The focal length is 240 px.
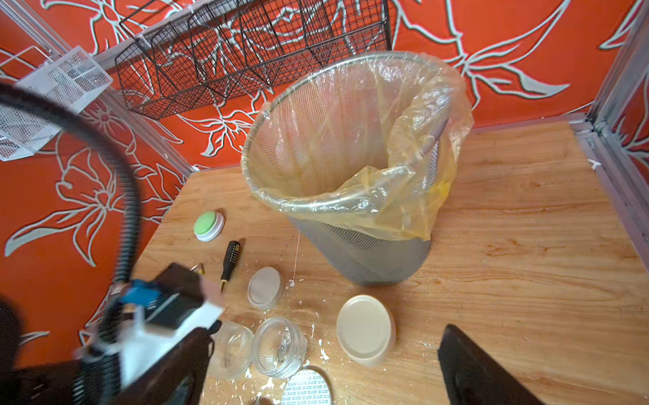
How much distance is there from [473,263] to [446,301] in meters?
0.079

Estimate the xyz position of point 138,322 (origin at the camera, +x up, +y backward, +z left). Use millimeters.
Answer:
(-84, -181, 139)

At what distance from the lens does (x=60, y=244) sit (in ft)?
2.073

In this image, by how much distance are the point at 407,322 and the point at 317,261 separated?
0.207m

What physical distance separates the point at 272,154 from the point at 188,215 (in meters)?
0.561

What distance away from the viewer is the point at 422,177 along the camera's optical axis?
0.220 m

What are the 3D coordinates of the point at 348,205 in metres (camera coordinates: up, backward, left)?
(-0.002, -0.220, -0.022)

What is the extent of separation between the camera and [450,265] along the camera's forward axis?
42.0cm

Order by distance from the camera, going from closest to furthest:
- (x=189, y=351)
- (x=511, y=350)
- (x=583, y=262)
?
(x=189, y=351) → (x=511, y=350) → (x=583, y=262)

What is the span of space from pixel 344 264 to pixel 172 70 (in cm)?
64.7

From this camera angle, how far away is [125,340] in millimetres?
184

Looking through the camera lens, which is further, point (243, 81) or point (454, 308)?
point (243, 81)

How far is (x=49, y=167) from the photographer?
2.034ft

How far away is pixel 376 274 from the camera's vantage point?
0.394 metres

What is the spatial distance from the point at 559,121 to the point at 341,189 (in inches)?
22.08

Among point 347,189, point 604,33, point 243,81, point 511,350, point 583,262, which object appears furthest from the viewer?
point 243,81

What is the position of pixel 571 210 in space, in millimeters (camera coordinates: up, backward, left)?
(-12, -402, -414)

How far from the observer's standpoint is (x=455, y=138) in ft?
0.940

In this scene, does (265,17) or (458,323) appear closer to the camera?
(458,323)

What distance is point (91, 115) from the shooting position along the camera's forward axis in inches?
27.80

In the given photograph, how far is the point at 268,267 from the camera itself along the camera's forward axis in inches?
21.07

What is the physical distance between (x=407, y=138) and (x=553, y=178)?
0.402 meters

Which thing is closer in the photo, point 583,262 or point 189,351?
point 189,351
